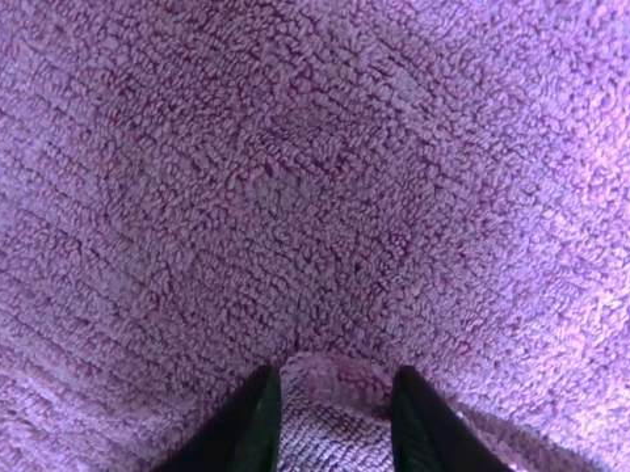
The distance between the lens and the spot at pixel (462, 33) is 9.1 cm.
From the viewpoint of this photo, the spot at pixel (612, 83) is 9.1 cm away.
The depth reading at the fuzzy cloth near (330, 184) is 9.8 cm.
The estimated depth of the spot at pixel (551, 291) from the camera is 9.9 cm.
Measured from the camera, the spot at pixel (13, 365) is 10.4 cm away.
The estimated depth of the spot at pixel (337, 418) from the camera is 10.0 cm.
